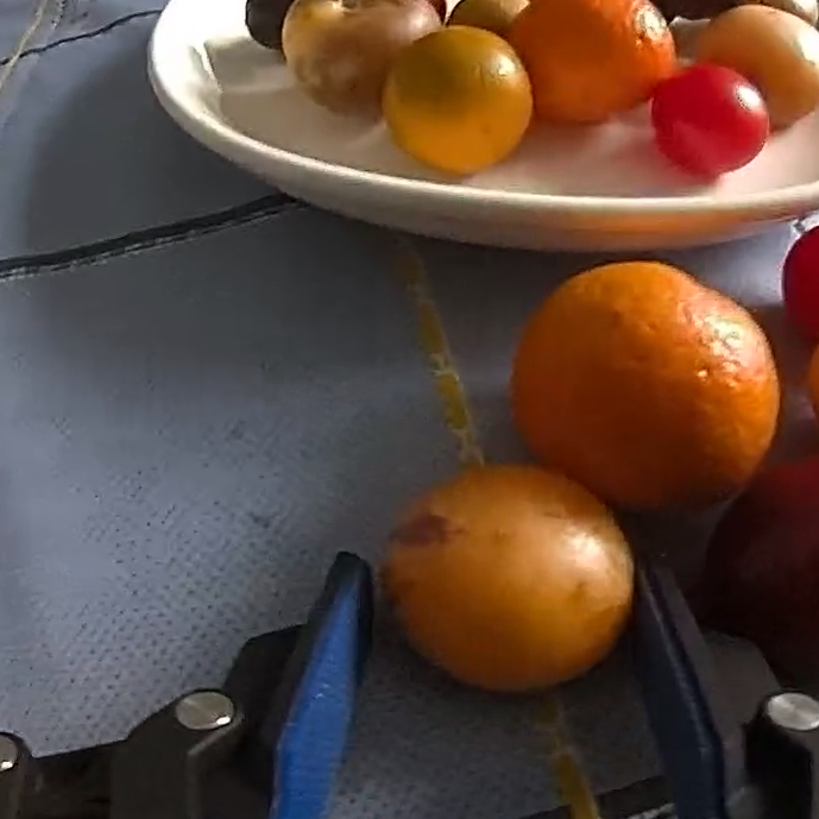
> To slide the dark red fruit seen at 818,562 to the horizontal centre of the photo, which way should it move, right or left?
left
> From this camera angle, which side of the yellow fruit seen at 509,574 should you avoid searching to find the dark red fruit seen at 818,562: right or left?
left
